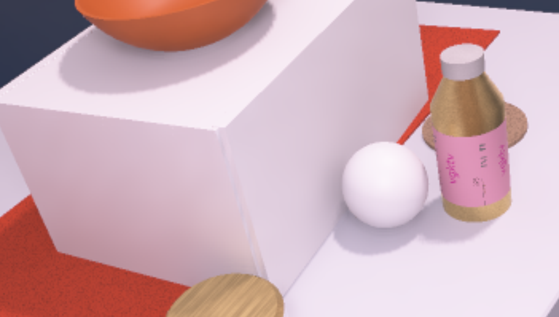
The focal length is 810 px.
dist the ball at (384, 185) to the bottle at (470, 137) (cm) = 7.0
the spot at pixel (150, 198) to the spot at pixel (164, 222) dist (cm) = 2.2
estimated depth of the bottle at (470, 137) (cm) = 58.6
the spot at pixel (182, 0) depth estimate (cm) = 69.6
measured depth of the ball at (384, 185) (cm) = 60.3
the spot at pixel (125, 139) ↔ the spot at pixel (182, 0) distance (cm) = 18.1
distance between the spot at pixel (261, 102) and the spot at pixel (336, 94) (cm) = 10.5
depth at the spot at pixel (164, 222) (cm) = 59.7
